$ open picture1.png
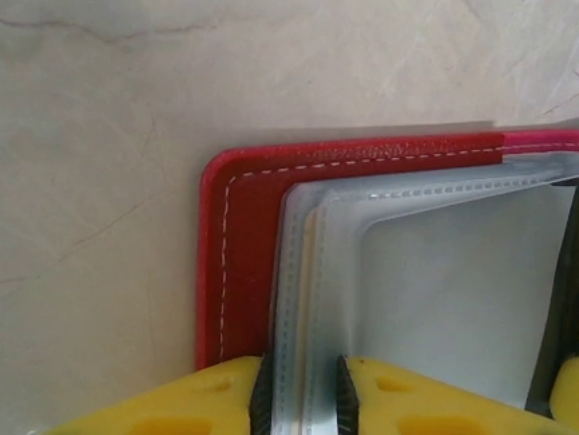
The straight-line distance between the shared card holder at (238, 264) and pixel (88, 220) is 0.9 inches.
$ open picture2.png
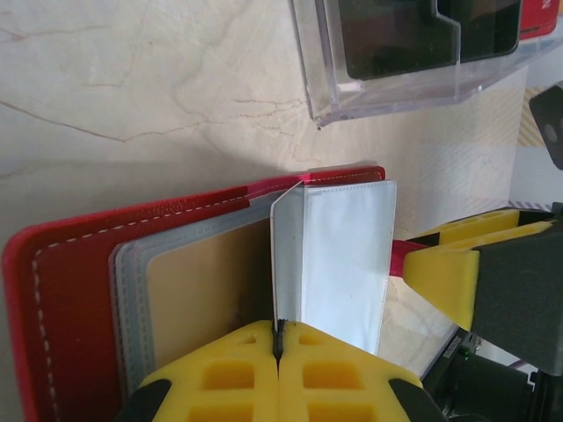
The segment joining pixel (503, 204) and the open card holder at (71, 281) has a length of 21.2 inches.
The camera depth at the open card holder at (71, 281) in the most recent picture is 2.6 inches.
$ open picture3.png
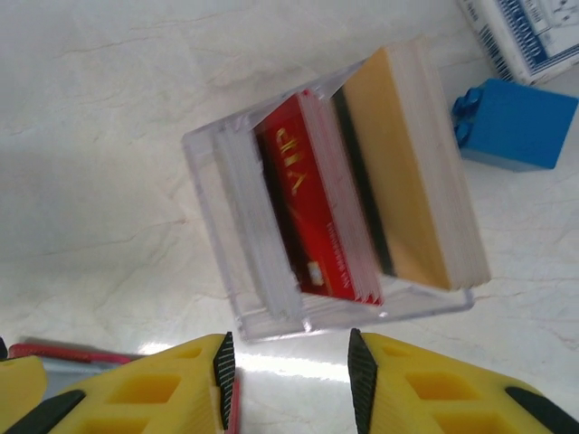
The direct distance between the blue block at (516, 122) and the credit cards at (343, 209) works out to 3.5 inches.
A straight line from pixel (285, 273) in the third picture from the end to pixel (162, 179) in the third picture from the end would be 1.0 inches long.
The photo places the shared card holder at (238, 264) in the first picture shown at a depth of 3.3 inches.
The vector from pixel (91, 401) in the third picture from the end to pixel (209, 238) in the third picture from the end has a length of 1.3 inches.
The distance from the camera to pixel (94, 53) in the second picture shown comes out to 2.8 inches.
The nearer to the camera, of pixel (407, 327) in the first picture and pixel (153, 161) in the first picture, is pixel (153, 161) in the first picture.
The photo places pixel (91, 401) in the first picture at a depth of 3.4 inches.
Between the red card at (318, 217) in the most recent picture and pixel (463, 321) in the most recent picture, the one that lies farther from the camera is pixel (463, 321) in the most recent picture.
